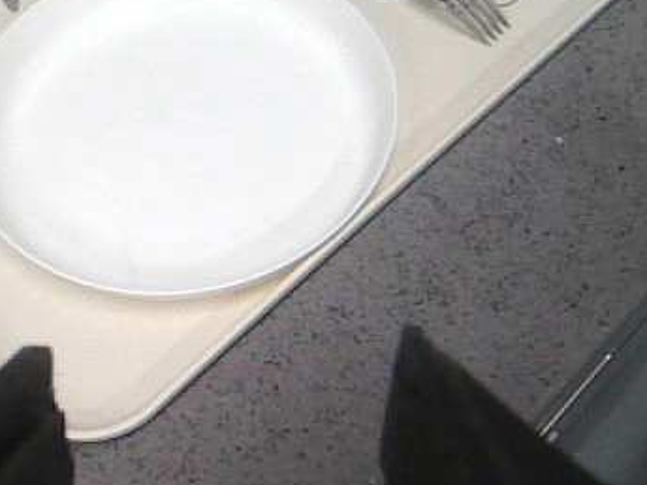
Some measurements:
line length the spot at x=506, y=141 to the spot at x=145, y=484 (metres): 0.20
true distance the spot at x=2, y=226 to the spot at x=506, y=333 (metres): 0.20
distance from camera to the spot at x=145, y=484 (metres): 0.32
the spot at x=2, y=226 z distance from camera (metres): 0.35
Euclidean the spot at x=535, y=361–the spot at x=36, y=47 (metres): 0.25
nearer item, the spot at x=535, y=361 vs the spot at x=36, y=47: spot at x=535, y=361
